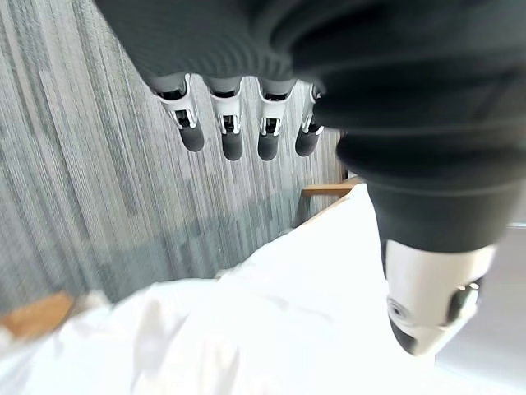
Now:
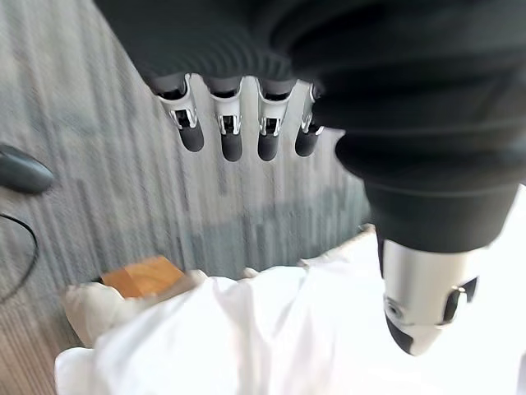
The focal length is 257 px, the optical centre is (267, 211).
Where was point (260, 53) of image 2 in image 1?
on the gripper
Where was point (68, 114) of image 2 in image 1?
out of view
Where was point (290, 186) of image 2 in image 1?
[212, 200]
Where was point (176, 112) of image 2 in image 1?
on the gripper
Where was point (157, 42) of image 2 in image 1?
on the gripper
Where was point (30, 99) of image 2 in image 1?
out of view
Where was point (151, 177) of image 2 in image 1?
[35, 203]
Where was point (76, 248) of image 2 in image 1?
out of view
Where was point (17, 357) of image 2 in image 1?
out of view
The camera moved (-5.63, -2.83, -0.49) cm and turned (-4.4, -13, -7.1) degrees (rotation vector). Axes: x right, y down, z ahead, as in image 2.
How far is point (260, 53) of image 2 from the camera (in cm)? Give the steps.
In image 1: it moves with the camera, so can't triangulate
Depth by eye ≈ 6.7 cm
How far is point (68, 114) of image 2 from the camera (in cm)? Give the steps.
In image 1: out of view, so can't triangulate
Depth by eye ≈ 50.3 cm
